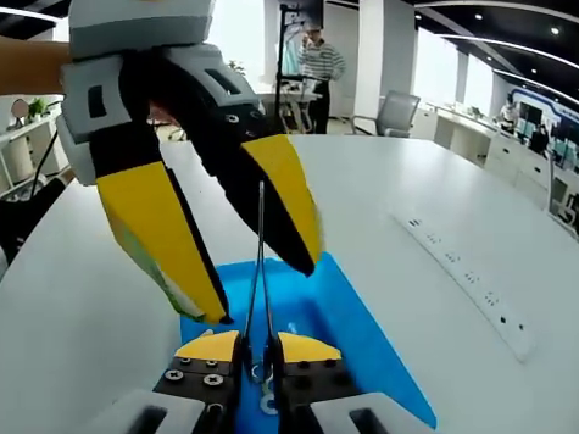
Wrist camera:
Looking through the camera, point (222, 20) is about 307 centimetres away.
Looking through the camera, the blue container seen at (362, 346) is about 16 centimetres away.
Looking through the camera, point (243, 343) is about 9 centimetres away.
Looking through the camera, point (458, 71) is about 398 centimetres away.
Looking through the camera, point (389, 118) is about 220 centimetres away.
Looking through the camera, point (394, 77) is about 354 centimetres away.
